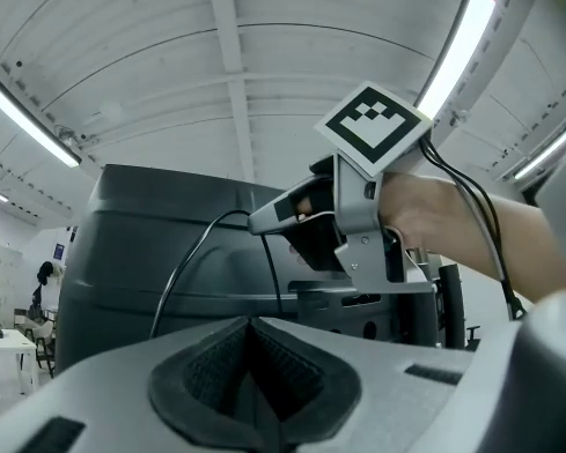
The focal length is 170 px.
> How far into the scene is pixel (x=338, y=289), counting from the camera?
about 20.4 centimetres
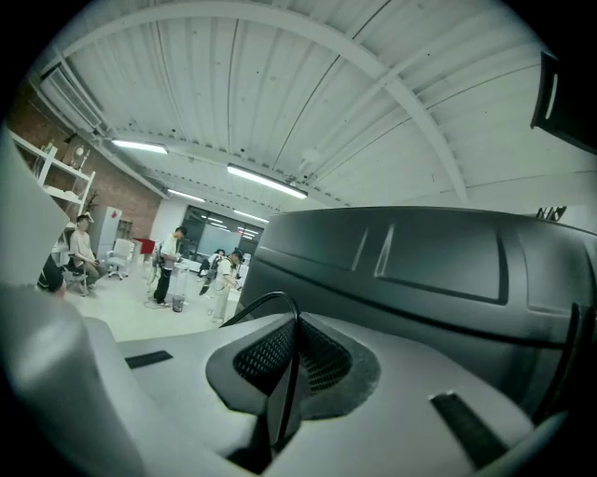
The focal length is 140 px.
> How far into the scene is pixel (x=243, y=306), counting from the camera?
about 26.7 centimetres
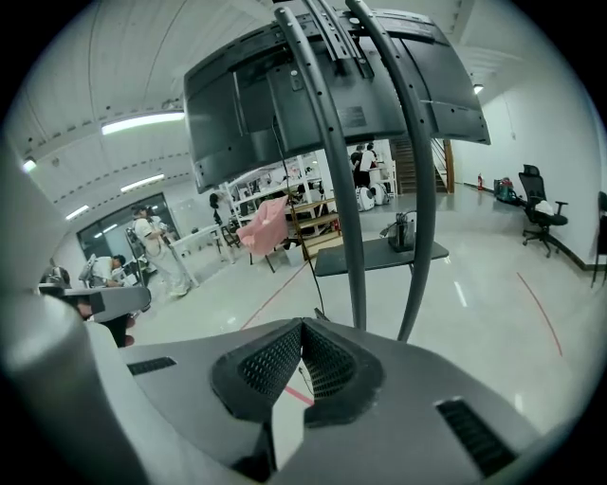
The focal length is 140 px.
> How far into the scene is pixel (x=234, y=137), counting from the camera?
about 37.5 centimetres
